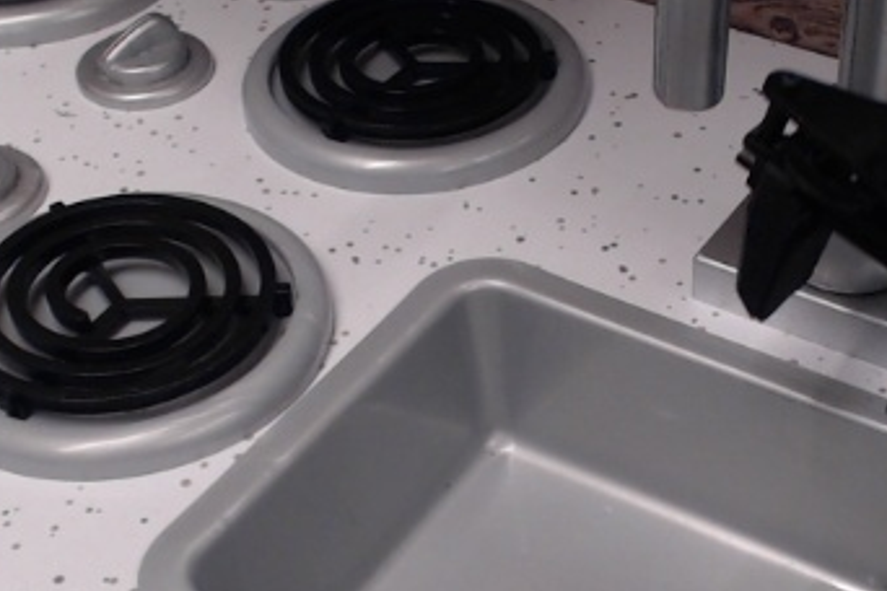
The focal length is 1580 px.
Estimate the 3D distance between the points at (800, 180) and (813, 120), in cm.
1.6
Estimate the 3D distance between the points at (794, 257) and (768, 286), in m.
0.011
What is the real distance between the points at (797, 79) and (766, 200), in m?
0.032
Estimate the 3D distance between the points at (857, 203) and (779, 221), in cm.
2.1
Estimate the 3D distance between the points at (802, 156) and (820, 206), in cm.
1.5
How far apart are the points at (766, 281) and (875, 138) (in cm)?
5.2
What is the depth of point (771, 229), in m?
0.421
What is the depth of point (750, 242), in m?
0.429
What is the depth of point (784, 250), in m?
0.422
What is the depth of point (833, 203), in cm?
41.5
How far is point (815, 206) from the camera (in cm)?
41.7
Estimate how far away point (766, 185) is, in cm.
41.4
